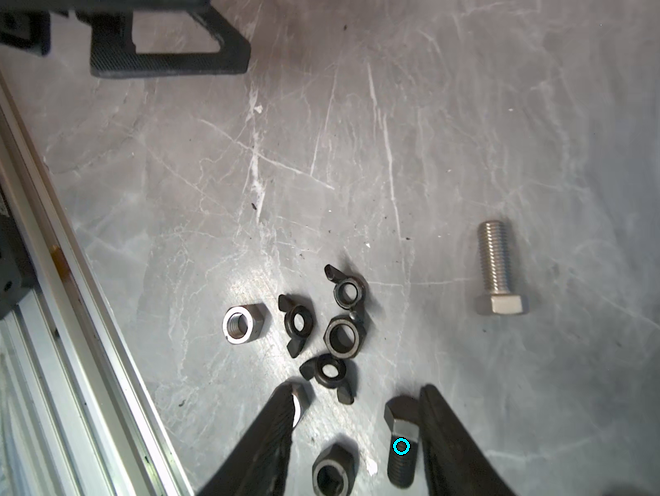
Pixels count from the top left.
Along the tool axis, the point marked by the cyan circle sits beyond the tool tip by 2.8 cm.
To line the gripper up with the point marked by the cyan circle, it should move 2.6 cm to the right and 7.7 cm down.
